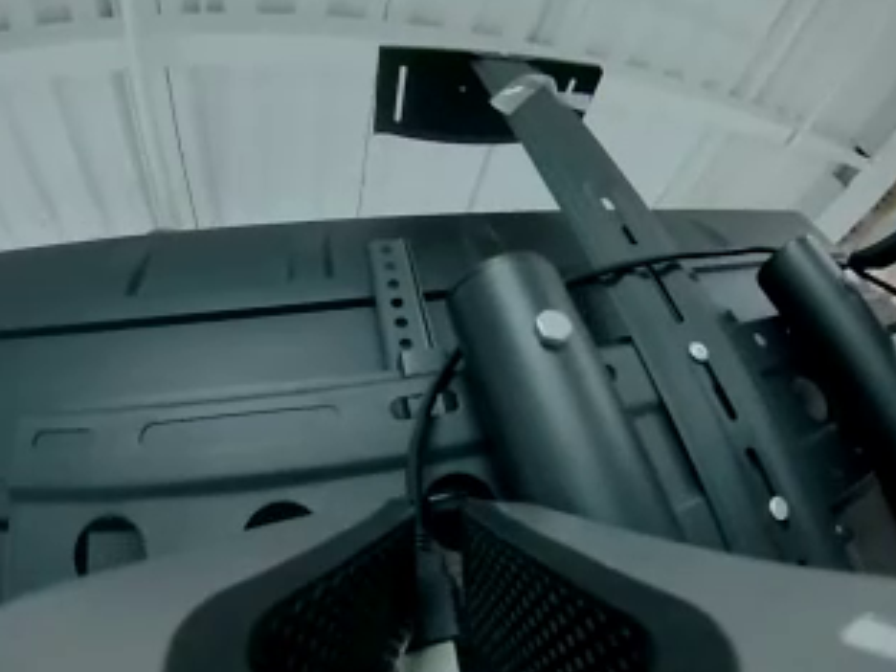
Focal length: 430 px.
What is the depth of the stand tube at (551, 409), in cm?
15.3
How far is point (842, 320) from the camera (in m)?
0.20
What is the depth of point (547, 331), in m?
0.15
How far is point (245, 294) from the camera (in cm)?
30.2
